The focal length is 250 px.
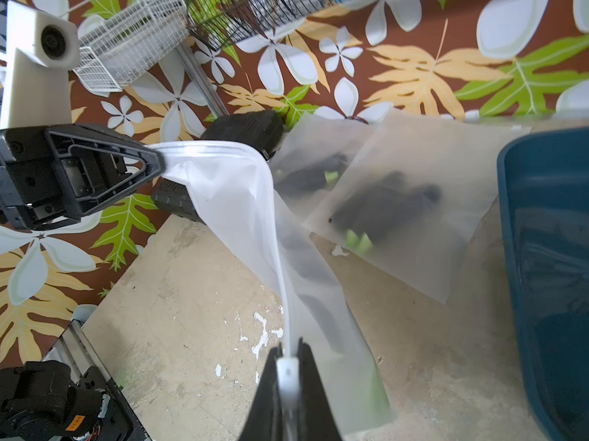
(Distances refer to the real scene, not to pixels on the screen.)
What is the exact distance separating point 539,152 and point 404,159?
0.182 metres

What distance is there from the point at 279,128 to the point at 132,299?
0.573 metres

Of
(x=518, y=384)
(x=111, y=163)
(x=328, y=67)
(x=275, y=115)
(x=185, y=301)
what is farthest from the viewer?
(x=275, y=115)

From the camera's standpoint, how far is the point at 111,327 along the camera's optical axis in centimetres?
56.3

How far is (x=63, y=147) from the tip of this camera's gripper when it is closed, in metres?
0.216

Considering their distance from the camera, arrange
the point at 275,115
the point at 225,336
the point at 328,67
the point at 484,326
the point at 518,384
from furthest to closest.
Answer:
the point at 275,115 > the point at 328,67 > the point at 225,336 > the point at 484,326 > the point at 518,384

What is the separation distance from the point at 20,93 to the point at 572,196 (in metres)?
0.598

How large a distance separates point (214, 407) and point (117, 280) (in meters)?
0.526

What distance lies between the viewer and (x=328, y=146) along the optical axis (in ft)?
1.883

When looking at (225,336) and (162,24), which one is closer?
(225,336)

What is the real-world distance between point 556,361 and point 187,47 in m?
0.986

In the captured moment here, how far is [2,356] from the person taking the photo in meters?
0.529

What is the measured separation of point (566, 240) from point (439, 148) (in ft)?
0.750

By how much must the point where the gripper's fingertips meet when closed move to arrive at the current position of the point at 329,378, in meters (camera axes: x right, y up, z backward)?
(0.019, -0.016, -0.017)

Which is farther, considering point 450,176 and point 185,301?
point 185,301

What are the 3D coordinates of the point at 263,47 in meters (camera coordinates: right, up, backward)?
(-0.080, 0.413, -0.630)

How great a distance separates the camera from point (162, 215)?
77.8 centimetres

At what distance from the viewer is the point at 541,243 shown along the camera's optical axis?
12.96 inches

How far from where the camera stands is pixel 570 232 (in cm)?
32.5

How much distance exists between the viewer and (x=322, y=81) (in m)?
0.628

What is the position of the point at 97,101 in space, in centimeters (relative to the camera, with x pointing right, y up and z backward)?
(-49.6, 27.9, -60.2)

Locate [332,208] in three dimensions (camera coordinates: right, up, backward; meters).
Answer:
(0.069, 0.021, -0.460)

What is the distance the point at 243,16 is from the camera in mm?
558

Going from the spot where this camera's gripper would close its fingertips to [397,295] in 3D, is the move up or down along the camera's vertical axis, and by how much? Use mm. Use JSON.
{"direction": "down", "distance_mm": 51}

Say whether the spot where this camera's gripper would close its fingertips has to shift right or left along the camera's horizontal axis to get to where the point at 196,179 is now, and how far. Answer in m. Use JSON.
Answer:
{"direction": "left", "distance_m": 0.073}

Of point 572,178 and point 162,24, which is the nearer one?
point 572,178

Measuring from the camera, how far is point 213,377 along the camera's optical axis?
400mm
